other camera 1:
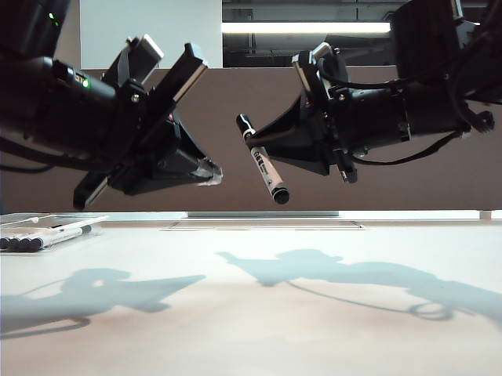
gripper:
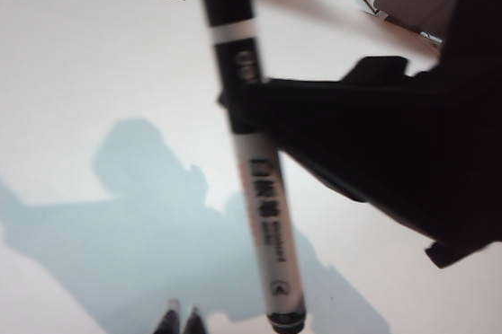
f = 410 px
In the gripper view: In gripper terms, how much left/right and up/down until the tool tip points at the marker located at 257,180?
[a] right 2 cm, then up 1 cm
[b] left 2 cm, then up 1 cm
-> [a] right 2 cm, then up 1 cm
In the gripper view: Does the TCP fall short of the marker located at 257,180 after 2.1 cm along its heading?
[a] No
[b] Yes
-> [b] Yes
